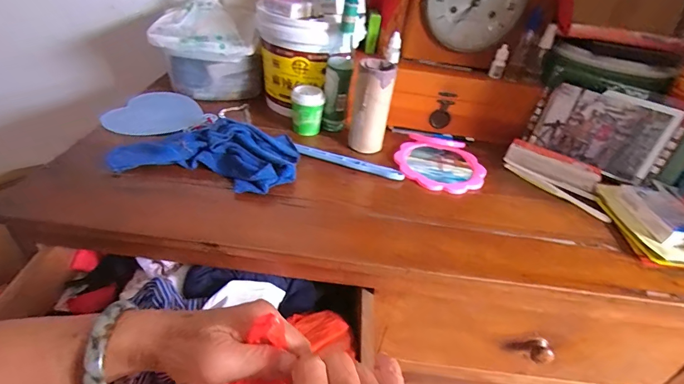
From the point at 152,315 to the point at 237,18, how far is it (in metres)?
0.64

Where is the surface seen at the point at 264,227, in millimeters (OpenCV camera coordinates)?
(-97, 45, 479)

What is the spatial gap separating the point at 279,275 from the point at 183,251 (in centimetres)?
12.1

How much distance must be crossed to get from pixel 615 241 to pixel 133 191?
67.3 cm

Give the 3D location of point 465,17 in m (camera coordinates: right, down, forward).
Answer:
(0.208, -0.295, 0.641)

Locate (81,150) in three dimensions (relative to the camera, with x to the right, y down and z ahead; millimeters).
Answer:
(-378, -60, 552)

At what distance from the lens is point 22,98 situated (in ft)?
3.19

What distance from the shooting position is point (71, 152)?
0.55 metres

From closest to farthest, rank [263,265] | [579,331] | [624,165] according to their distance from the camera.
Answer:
[263,265] → [579,331] → [624,165]

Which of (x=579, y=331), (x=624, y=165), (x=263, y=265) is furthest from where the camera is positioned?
(x=624, y=165)

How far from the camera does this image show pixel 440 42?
26.58 inches

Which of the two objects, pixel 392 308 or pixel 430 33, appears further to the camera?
pixel 430 33

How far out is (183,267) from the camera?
503 millimetres

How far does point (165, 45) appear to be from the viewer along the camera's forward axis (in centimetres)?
66.1

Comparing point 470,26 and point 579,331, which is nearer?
point 579,331

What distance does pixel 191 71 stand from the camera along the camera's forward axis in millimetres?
717

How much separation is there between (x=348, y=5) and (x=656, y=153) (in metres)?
0.54

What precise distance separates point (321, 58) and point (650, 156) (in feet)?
1.84

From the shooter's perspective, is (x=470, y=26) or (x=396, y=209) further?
(x=470, y=26)

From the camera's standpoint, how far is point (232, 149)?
1.853ft

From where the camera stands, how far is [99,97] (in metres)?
0.95

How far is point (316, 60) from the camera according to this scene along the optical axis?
65.0cm

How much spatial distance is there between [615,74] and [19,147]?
1474 millimetres
